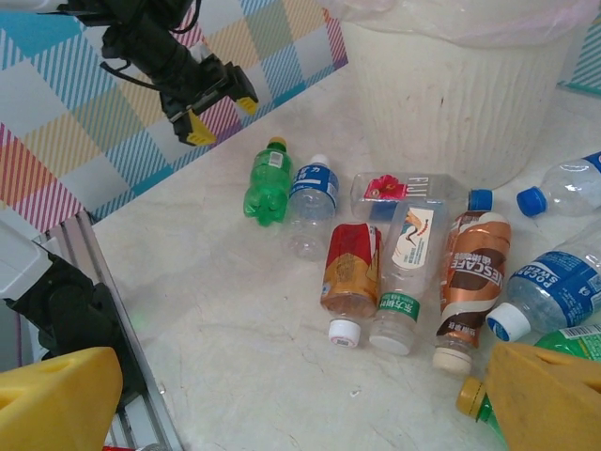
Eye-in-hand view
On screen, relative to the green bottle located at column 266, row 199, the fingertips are lower.
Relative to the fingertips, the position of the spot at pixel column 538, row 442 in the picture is lower.
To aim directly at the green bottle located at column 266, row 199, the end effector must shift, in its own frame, down.
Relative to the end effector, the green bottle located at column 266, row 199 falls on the left.
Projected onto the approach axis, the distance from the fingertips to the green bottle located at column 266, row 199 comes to 396 mm.
